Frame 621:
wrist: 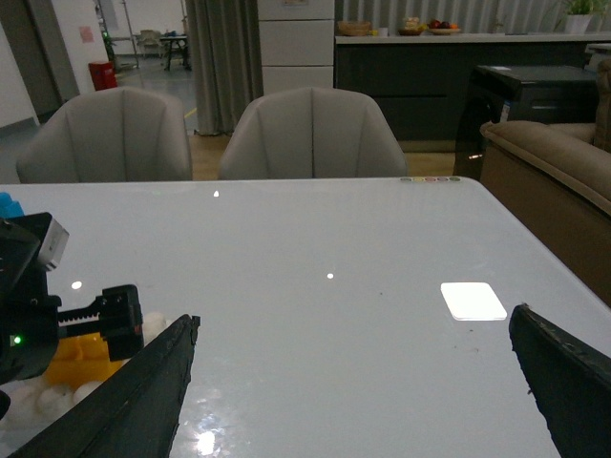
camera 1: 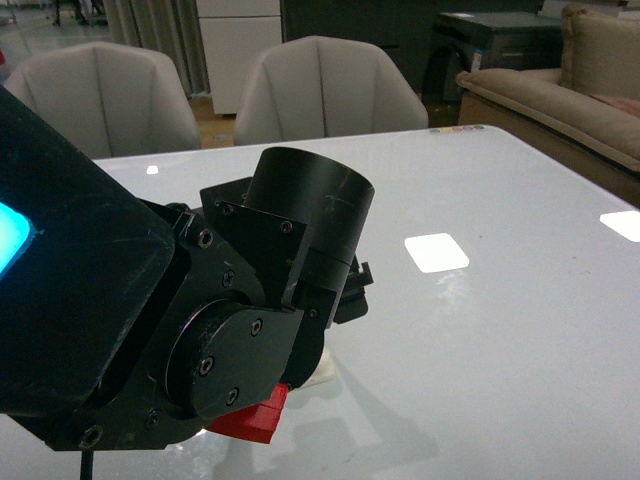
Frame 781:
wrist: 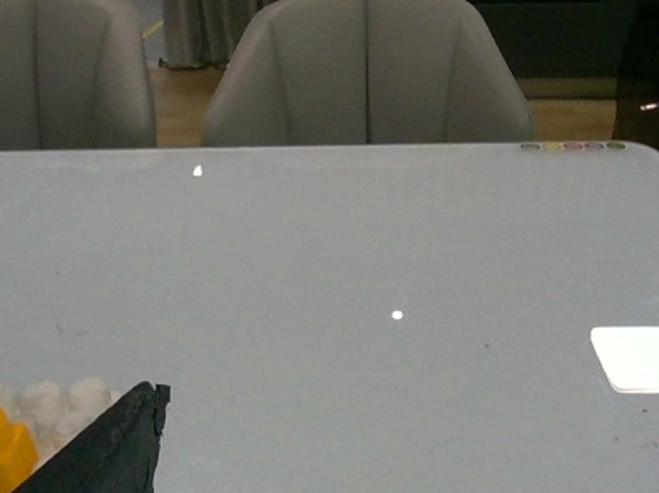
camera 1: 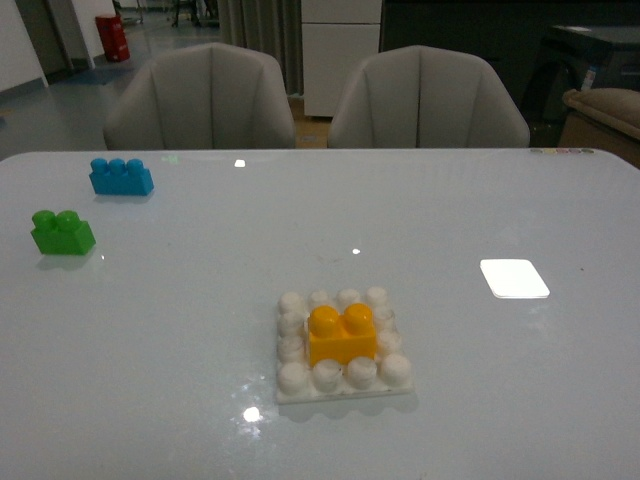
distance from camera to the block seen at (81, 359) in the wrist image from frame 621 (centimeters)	35
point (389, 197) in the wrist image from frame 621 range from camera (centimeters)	81
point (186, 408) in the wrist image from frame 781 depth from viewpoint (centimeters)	48
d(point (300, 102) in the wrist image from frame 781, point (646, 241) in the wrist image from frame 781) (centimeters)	54
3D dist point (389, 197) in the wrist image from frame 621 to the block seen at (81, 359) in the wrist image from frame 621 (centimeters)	63
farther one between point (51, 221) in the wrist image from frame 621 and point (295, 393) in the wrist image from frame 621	point (295, 393) in the wrist image from frame 621
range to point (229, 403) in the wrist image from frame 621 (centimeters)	38
